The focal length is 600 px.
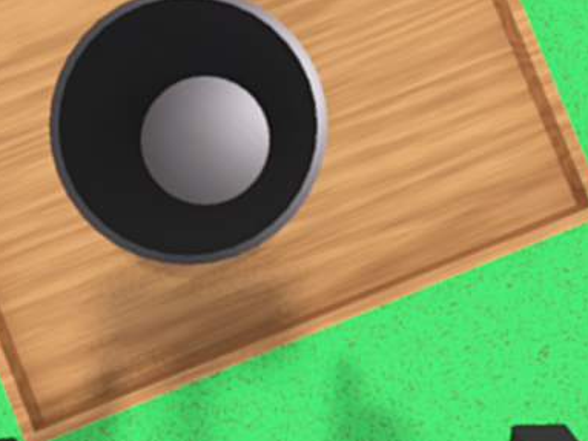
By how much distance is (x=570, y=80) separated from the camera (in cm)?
28.3

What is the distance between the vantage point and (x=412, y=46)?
0.273m

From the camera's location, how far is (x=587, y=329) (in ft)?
0.955

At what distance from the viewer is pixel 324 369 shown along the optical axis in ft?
0.930

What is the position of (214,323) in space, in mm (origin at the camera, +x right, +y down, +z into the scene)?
(-36, 46, 275)

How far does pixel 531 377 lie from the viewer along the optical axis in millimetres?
291

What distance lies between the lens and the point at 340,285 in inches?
10.95

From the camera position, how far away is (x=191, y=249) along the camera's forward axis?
0.200 metres

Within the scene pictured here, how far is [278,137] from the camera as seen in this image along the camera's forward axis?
24.9cm

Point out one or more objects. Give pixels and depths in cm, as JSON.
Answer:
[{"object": "cup", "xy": [188, 126], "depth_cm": 26.4}, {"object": "tray", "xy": [383, 46], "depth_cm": 27.2}]

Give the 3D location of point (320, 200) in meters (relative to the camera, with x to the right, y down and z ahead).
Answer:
(0.011, -0.009, 0.275)
